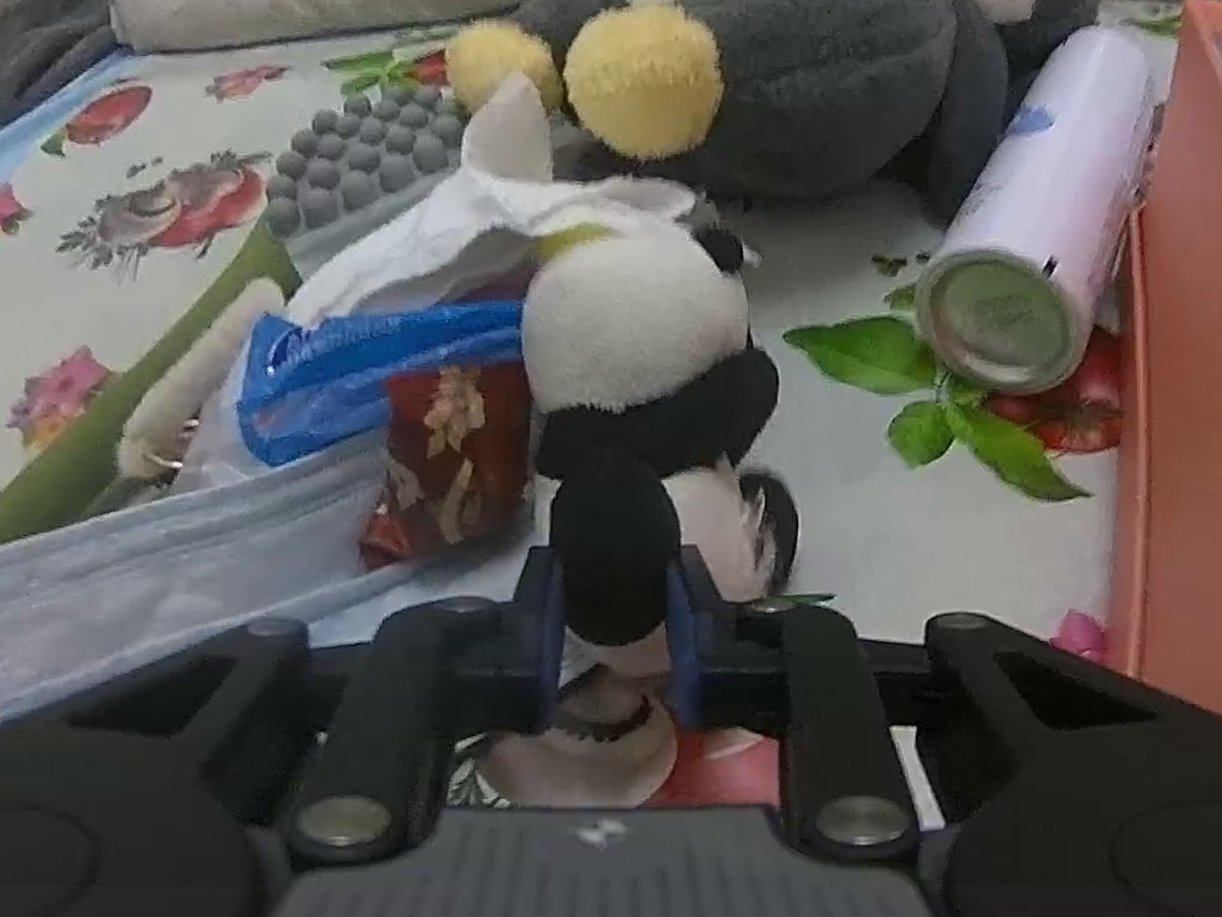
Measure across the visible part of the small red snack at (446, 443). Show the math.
Actual size ~ 4.7 cm
Edges: (442, 549), (449, 367)
Apparent size = sqrt((449 - 442)**2 + (549 - 367)**2) = 182 px
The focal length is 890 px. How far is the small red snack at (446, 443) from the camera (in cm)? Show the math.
Distance from the camera = focal length * actual size / apparent size = 890 * 4.7 / 182 = 23.0 cm
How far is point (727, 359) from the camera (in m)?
0.20
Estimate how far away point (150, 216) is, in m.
0.42
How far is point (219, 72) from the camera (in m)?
0.53
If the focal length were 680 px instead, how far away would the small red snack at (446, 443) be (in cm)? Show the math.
Distance from the camera = focal length * actual size / apparent size = 680 * 4.7 / 182 = 17.6 cm
